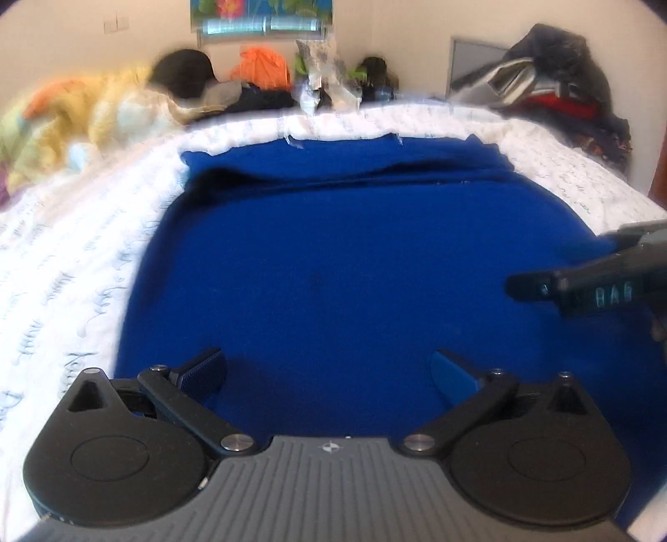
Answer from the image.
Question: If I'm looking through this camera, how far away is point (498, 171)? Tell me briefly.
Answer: Looking through the camera, point (498, 171) is about 32.9 cm away.

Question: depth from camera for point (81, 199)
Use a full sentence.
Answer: As far as I can tell, point (81, 199) is 31.9 cm from the camera.

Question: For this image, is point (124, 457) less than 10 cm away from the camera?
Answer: yes

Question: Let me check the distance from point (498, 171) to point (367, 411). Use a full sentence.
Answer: A straight line from point (498, 171) to point (367, 411) would be 34.1 cm long.

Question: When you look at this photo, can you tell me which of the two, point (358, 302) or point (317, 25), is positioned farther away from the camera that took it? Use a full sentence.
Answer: From the camera's viewpoint, the farther of point (358, 302) and point (317, 25) is point (317, 25).

